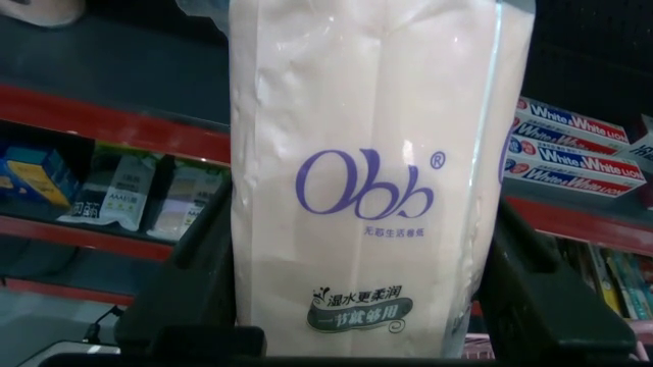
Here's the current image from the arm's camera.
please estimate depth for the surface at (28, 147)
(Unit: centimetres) 59.3 centimetres, roughly.
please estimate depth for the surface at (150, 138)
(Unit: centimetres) 37.0 centimetres, roughly.
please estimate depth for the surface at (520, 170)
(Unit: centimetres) 42.2 centimetres, roughly.
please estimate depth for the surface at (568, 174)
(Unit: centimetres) 42.7 centimetres, roughly.
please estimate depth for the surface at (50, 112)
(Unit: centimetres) 35.5 centimetres, roughly.
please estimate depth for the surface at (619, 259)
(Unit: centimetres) 95.4 centimetres, roughly.
